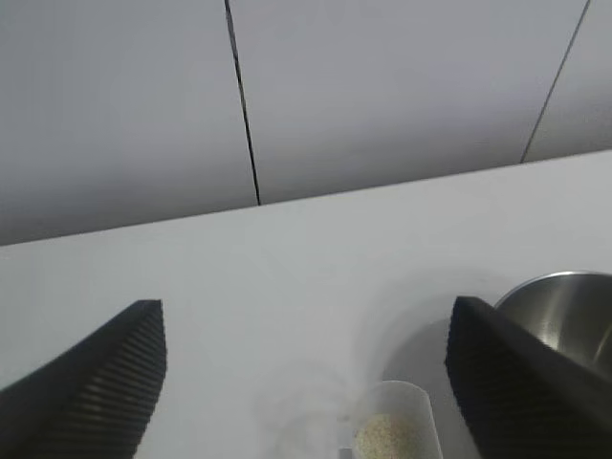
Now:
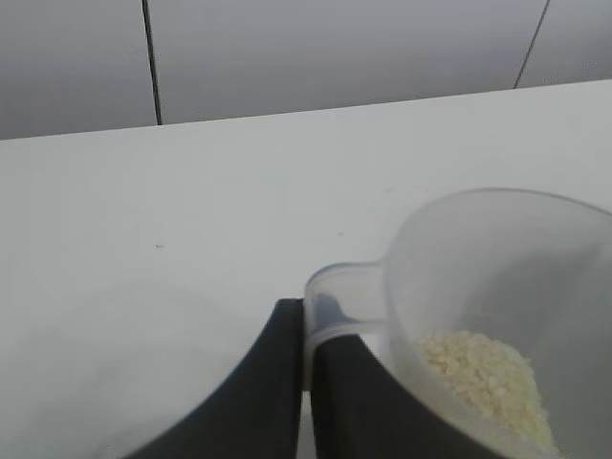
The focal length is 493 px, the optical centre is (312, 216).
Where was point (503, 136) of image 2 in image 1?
[467, 187]
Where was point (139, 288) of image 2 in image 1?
[221, 305]
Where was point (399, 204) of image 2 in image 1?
[374, 249]
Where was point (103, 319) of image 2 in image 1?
[205, 322]
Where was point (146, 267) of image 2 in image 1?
[225, 292]
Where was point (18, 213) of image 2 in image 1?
[161, 257]
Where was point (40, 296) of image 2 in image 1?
[176, 308]
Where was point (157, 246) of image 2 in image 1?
[230, 279]
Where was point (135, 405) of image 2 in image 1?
[219, 367]
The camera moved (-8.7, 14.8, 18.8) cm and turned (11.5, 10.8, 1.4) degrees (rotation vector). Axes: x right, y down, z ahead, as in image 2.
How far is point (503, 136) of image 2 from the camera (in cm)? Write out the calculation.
Match in image 1: (467, 187)
Lens distortion: small
Without the rotation = (467, 187) rotated by (-11.5, -10.8, -1.4) degrees = (370, 283)
Parallax in y = 283 − 136 = 147 px
Pixels from centre = 283 − 216 = 67 px
Depth = (focal length × move down − pixels from centre × move ahead) ÷ parallax = (493 × 14.8 − 67 × 18.8) ÷ 147 = (7296.4 − 1259.6) ÷ 147 = 6036.8 ÷ 147 = 41.1 cm
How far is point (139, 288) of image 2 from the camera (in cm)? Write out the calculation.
Match in image 1: (221, 305)
Lens distortion: small
Without the rotation = (221, 305) rotated by (-11.5, -10.8, -1.4) degrees = (115, 425)
Parallax in y = 425 − 288 = 137 px
Pixels from centre = 425 − 216 = 209 px
Depth = (focal length × move down − pixels from centre × move ahead) ÷ parallax = (493 × 14.8 − 209 × 18.8) ÷ 137 = (7296.4 − 3929.2) ÷ 137 = 3367.2 ÷ 137 = 24.6 cm
